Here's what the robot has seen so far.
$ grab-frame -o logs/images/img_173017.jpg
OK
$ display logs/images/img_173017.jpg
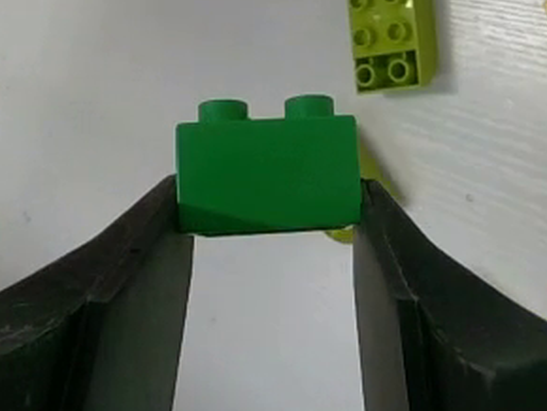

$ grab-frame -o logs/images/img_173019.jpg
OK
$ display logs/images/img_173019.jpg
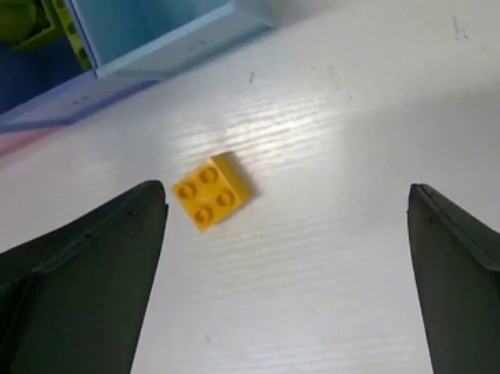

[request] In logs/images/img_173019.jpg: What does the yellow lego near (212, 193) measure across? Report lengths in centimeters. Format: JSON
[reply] {"answer_cm": 3.7}
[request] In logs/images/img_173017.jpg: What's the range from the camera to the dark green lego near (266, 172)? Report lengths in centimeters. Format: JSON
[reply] {"answer_cm": 13.3}
